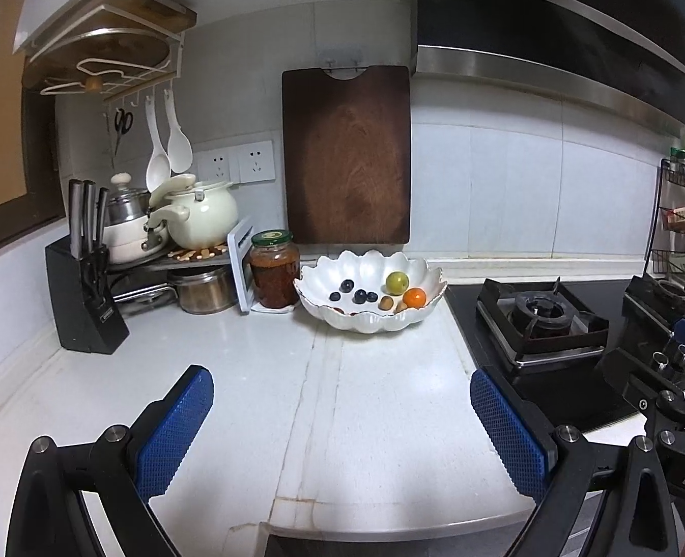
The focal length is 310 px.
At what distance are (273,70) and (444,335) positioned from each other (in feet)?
2.120

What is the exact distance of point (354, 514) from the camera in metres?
0.240

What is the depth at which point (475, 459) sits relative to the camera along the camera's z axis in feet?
0.937

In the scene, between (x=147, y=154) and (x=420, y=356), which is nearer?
(x=420, y=356)

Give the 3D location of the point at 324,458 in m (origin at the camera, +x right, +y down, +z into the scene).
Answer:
(-0.020, 0.201, 0.307)

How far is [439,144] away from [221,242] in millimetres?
511

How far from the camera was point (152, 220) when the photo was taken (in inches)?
20.77

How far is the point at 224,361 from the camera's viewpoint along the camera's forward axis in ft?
1.558

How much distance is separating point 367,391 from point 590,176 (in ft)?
2.531

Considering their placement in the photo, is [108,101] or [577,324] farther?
[108,101]

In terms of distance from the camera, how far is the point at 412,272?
0.664 meters

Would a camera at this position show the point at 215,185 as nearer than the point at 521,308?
No

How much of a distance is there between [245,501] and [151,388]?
0.258 metres

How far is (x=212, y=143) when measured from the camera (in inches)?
25.20

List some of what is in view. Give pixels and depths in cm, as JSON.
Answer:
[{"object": "knife block", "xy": [83, 299], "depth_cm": 41.8}, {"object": "dark cutting board", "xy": [345, 157], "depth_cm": 61.7}, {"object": "white scalloped bowl", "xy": [370, 321], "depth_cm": 47.0}, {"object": "orange fruit", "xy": [415, 297], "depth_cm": 56.6}, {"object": "rack", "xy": [240, 265], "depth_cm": 57.1}, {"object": "green lid", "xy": [272, 237], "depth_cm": 59.3}]

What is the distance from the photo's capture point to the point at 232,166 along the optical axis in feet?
2.160

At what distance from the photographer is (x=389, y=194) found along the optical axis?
2.099 feet

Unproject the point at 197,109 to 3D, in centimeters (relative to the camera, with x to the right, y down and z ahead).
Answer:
(-34.3, -40.1, 60.5)
